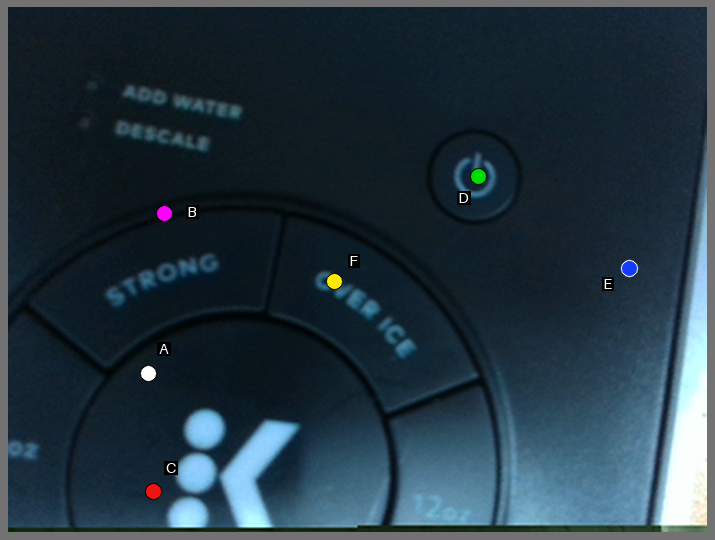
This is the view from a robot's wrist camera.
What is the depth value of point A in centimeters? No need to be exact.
The depth is 8 cm.
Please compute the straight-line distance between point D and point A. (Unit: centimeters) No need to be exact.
5 cm or so.
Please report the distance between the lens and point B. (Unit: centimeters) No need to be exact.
Looks like 8 cm.
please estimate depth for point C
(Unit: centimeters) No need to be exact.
It's about 8 cm away.
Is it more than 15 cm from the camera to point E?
No.
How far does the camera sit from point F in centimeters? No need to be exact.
Somewhere near 8 cm.
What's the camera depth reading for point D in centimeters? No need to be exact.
Somewhere near 9 cm.
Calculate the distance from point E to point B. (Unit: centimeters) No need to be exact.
Best guess: 6 cm.
